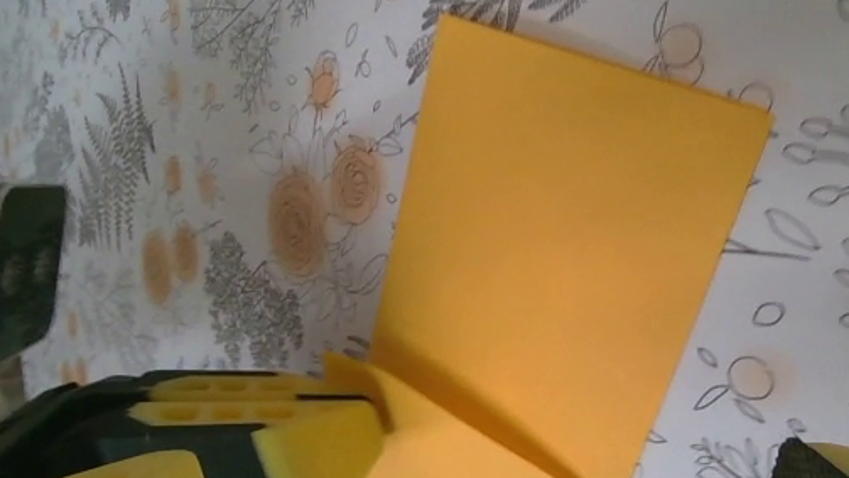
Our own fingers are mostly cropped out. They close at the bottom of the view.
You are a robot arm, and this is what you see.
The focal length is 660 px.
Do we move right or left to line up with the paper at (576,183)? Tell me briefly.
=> Should be right.
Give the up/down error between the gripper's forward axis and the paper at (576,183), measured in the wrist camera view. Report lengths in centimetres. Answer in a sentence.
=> Moving 1.5 cm up aligns it.
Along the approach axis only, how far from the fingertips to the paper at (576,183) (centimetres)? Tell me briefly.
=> Approx. 7.5 cm.
